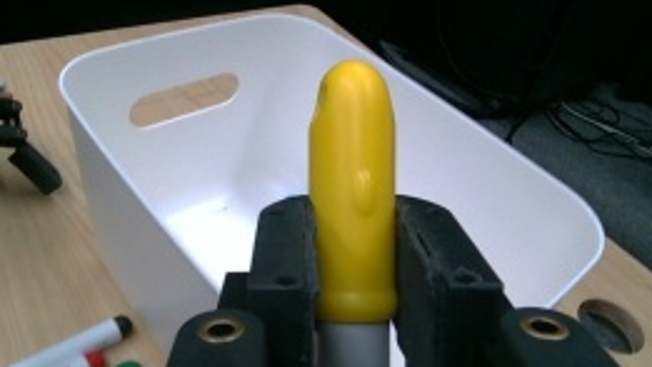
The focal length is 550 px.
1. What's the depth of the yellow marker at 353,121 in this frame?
10.3 centimeters
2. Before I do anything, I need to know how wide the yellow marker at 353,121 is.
1.5 centimeters
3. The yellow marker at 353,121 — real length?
5.1 centimeters
